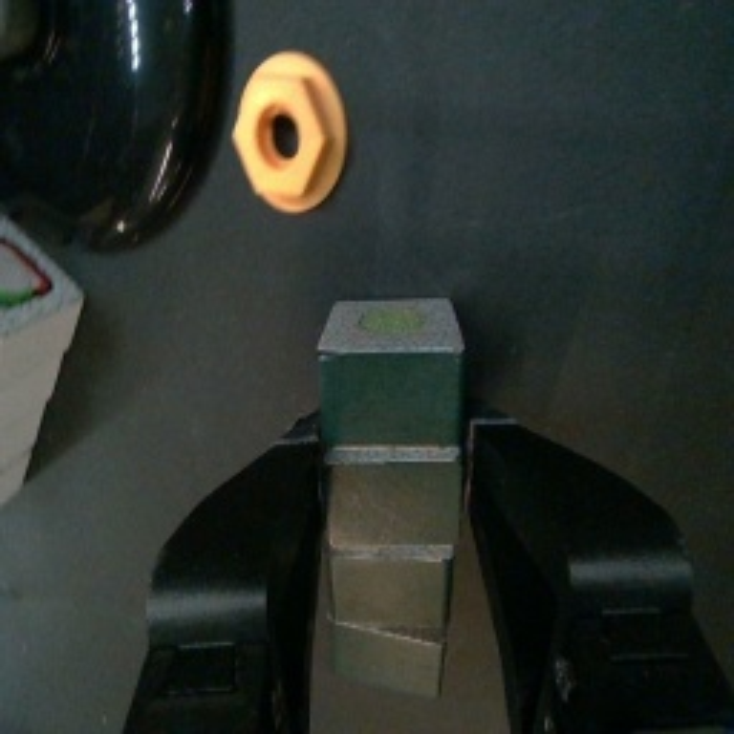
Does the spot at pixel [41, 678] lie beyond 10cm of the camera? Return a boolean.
true
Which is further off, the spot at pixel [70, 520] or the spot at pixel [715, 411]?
the spot at pixel [70, 520]
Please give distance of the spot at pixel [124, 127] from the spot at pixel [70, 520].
14.4cm
